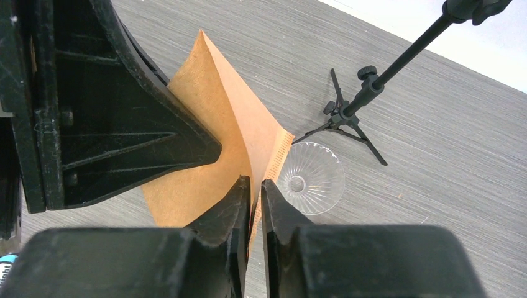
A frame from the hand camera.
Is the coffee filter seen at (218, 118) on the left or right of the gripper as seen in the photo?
Left, judging by the image.
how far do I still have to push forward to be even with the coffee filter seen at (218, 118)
Looks like 0.02 m.
